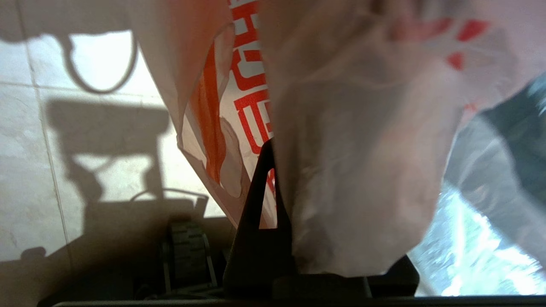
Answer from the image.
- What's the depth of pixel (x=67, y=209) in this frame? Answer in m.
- 0.447 m
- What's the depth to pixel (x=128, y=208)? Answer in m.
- 0.492 m
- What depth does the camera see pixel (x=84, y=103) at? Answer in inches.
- 14.4 in
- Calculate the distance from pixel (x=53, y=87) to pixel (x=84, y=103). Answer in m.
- 0.036 m
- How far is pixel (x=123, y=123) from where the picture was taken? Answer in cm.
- 40.0 cm
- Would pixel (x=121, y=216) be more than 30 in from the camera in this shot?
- no
